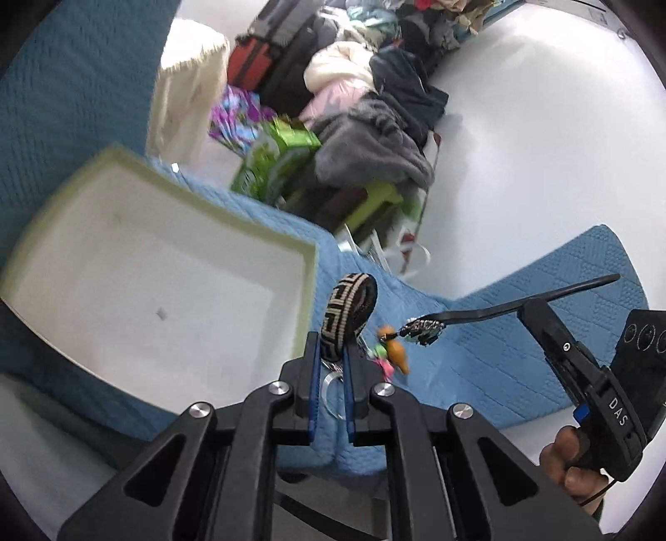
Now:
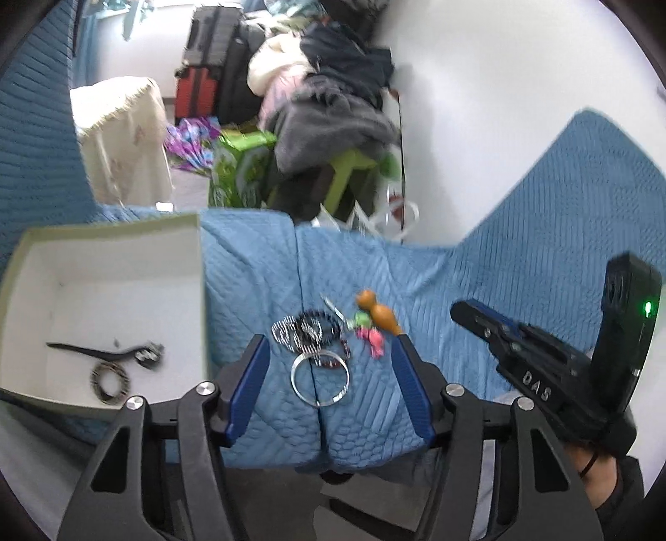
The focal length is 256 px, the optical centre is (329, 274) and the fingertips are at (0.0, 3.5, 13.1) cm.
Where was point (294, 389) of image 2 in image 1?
[324, 401]
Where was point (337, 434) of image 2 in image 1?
[348, 444]
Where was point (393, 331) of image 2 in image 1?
[401, 367]
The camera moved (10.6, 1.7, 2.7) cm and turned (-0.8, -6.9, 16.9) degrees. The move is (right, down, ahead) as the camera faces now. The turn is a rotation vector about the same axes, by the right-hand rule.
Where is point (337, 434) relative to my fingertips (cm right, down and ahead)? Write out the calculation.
In image 1: (348, 444)
Lens distortion: too large to triangulate
Depth ≈ 23.4 cm
Right of the camera ≈ 0.8 cm
Down from the camera ≈ 16.9 cm
Offset = (right, down, depth) - fingertips = (0.8, 16.9, 23.4) - (0.0, 3.5, 13.1) = (0.8, 13.4, 10.3) cm
Between the fingers? no
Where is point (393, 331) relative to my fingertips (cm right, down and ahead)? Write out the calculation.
In image 1: (401, 367)
Lens distortion: too large to triangulate
Depth ≈ 32.9 cm
Right of the camera ≈ 8.5 cm
Down from the camera ≈ 7.5 cm
Offset = (right, down, depth) - fingertips = (8.5, 7.5, 32.9) - (0.0, 3.5, 13.1) = (8.5, 4.0, 19.8) cm
Between the fingers? no
